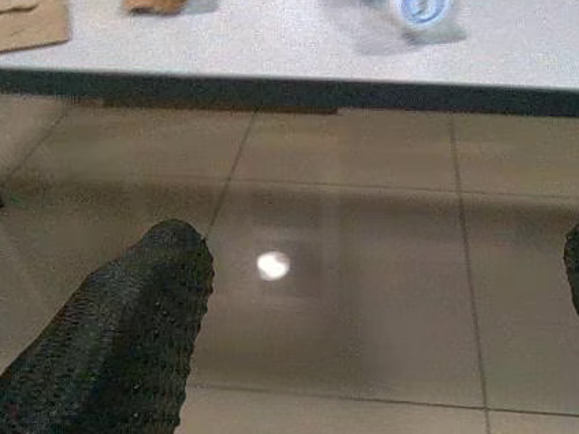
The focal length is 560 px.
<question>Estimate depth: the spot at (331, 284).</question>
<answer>1.036 m</answer>
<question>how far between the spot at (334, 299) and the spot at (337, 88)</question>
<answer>0.766 m</answer>
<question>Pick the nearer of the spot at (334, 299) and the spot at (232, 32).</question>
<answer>The spot at (232, 32)</answer>
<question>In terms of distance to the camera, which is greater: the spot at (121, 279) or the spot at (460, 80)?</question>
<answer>The spot at (460, 80)</answer>
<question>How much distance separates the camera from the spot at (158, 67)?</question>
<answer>0.293 m</answer>
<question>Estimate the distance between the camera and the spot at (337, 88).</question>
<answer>0.280 m</answer>
